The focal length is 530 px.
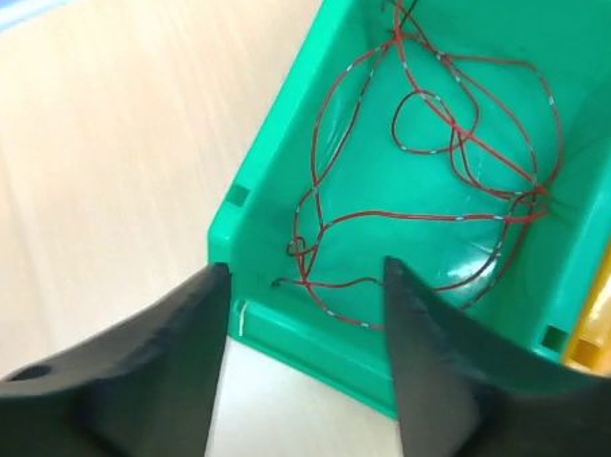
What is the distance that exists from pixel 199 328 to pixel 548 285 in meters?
0.121

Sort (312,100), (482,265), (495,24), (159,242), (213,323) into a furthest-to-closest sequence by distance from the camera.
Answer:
(159,242) → (482,265) → (495,24) → (312,100) → (213,323)

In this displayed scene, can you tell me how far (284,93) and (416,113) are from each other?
8.9 cm

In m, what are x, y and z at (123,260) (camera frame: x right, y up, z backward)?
(-0.093, -0.016, -0.275)

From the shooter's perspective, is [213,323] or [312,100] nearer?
[213,323]

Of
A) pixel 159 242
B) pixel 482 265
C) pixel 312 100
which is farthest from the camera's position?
pixel 159 242

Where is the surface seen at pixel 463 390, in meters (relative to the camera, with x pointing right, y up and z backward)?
(0.019, -0.019, -0.063)

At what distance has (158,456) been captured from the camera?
0.277 feet

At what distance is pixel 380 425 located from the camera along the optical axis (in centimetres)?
24.6

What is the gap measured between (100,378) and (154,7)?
0.266 meters

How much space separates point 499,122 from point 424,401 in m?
0.193

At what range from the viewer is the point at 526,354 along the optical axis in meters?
0.082

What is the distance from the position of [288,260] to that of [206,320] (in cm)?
13.8

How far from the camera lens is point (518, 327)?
0.190m

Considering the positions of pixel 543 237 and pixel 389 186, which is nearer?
pixel 543 237

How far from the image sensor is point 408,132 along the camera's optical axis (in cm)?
25.5

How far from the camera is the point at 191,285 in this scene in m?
0.123

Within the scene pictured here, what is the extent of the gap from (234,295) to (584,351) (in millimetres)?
124

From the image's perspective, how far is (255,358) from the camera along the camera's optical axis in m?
0.259

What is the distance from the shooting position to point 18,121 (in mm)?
294

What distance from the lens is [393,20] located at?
234 millimetres

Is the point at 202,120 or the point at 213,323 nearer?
the point at 213,323

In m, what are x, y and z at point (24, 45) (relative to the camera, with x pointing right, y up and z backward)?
(-0.159, 0.104, -0.299)
